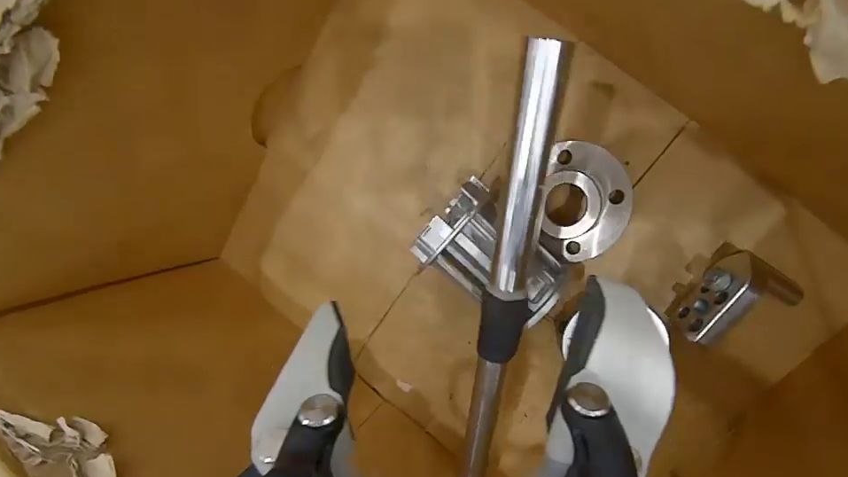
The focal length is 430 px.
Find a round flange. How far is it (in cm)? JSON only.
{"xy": [586, 166], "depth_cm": 18.4}
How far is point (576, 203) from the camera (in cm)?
19.4
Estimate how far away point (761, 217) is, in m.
0.183
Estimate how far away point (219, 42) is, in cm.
17.0
